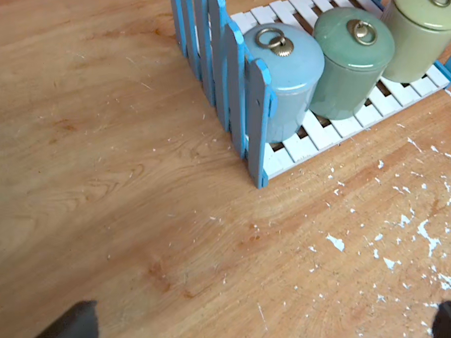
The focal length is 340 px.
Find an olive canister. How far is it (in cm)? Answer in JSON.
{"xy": [354, 39], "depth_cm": 31.0}
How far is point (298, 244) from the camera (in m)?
0.321
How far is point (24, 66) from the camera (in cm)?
39.1
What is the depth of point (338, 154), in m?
0.377
